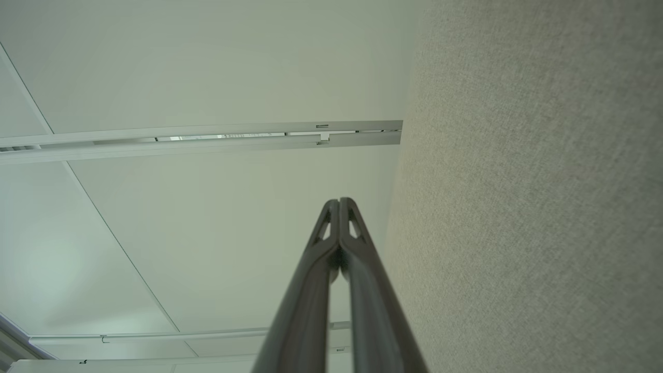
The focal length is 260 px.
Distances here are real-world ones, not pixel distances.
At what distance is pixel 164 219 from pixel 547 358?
3.110 feet

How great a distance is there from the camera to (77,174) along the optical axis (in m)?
0.702

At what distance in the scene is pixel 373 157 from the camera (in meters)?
0.785

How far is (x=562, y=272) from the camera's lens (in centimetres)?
13.4

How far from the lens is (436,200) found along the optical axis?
0.890ft

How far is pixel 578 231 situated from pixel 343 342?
1340 millimetres

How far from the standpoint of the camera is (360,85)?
0.678 metres

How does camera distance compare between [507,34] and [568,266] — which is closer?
[568,266]

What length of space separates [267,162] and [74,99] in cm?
50.4

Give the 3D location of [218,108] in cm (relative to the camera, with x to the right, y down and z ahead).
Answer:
(-30.0, -20.7, 67.5)

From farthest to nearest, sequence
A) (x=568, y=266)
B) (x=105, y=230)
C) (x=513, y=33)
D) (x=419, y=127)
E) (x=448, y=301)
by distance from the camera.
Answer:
(x=105, y=230) > (x=419, y=127) > (x=448, y=301) > (x=513, y=33) > (x=568, y=266)

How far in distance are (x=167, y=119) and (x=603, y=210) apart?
0.821 metres

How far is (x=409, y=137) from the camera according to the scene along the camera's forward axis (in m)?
0.362

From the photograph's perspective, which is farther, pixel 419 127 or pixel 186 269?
pixel 186 269

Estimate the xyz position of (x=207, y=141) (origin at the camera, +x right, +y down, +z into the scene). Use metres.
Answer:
(-0.337, -0.120, 0.692)

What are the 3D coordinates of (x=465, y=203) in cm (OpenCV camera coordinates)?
(11.5, 1.5, 22.0)

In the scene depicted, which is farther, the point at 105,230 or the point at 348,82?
the point at 105,230

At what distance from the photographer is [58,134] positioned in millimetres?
651

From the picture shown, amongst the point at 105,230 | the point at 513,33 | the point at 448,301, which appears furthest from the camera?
the point at 105,230

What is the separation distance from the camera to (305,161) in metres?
0.770

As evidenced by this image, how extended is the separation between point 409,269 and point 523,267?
214 millimetres

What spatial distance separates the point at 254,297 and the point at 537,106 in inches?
45.24

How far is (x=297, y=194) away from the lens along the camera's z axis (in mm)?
829
